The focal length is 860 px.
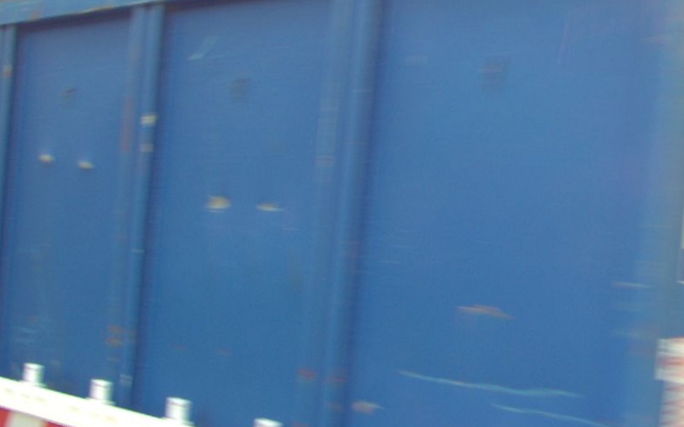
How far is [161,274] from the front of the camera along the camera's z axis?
3.12m

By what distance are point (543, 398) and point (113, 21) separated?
2.21m

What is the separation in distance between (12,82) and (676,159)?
9.58ft

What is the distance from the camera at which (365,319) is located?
2434 millimetres

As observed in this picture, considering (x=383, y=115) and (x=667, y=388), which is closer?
(x=667, y=388)

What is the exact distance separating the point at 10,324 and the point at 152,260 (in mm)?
945

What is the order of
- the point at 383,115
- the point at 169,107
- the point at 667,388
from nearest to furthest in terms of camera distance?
the point at 667,388 → the point at 383,115 → the point at 169,107

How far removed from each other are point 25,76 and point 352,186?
1.91 metres

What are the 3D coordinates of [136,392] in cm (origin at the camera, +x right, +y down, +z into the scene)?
(-69, 61, 314)

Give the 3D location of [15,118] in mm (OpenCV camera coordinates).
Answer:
(-1281, -347, 3918)

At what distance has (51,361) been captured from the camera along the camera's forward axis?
3.55 metres

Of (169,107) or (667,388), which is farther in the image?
(169,107)

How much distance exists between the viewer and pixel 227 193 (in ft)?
9.62

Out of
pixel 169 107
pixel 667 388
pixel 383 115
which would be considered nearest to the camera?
pixel 667 388

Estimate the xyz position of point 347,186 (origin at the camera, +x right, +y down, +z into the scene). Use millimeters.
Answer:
(26, -70, 2483)

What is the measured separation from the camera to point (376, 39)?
2509 mm

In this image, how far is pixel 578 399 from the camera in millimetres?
1939

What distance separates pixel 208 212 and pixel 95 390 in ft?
2.76

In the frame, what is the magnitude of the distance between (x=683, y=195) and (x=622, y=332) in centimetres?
33

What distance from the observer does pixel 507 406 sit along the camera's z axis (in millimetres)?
2076

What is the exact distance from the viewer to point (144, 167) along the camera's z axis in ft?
10.4

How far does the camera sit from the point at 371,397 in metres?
2.38
